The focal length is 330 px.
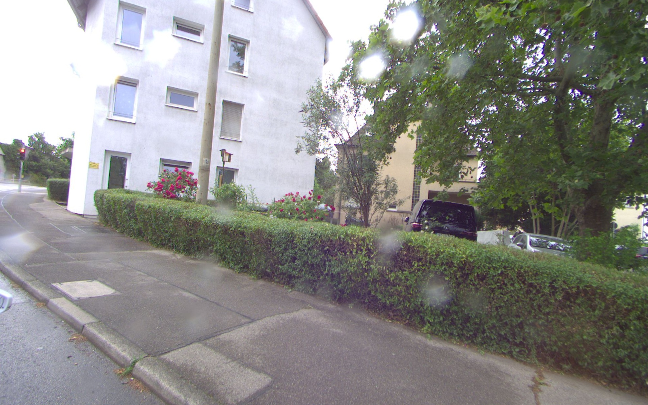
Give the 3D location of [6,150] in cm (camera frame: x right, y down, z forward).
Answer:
(-5229, -960, 5467)

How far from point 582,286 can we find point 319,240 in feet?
10.0

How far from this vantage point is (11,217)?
10.3m

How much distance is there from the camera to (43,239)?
7.36m

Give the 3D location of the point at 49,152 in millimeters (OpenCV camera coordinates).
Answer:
(-53316, -11098, 64414)

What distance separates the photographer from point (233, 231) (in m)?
5.92

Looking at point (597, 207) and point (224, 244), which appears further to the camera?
point (597, 207)

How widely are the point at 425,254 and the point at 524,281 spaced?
1.05 m

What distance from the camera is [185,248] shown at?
23.5 ft

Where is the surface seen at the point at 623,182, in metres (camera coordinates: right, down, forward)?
(5.94, -0.56, 6.63)

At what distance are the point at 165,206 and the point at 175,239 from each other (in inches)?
30.4

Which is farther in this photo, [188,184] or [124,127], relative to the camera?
[124,127]

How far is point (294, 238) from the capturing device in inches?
205

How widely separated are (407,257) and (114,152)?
12.6 meters

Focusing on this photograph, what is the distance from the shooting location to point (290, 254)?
5.19 metres

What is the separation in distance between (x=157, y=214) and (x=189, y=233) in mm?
1227

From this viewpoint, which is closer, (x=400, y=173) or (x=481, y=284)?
(x=481, y=284)

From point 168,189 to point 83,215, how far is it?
196 inches

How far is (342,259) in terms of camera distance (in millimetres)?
4616

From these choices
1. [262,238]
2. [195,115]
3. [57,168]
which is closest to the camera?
[262,238]

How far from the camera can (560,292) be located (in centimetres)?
320

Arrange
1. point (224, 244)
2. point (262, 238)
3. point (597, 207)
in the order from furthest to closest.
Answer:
point (597, 207), point (224, 244), point (262, 238)

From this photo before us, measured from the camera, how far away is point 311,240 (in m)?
4.91
